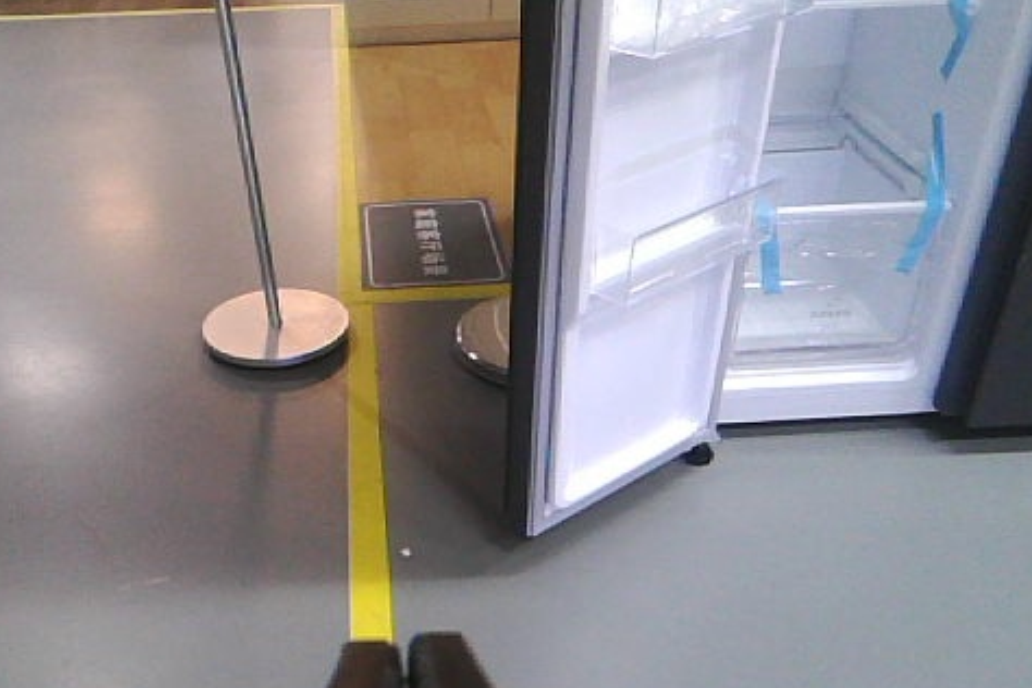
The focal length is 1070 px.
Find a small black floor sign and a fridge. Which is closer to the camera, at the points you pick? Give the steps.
Small black floor sign: pixel (419, 244), depth ≈ 232.3 cm
Fridge: pixel (782, 160), depth ≈ 180.5 cm
Compare the depths: 180.5 < 232.3
Closer: fridge
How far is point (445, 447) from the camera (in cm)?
169.5
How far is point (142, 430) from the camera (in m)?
1.774
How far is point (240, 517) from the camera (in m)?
1.573
